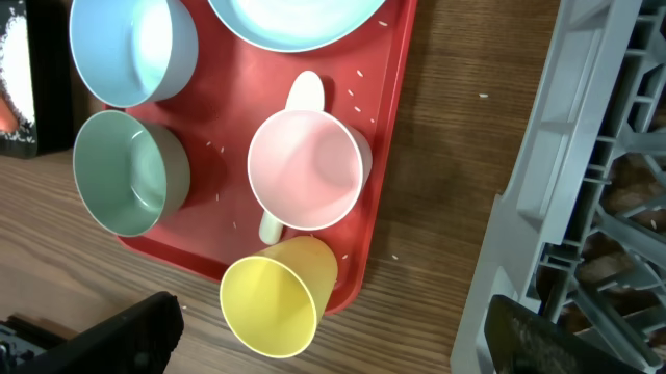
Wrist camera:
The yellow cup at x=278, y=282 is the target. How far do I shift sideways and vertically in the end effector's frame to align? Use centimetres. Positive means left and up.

[4.6, -12.8]

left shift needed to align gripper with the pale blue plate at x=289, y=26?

yes

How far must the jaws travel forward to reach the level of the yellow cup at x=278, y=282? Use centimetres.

16.2

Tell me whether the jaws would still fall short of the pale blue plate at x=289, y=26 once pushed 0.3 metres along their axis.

no

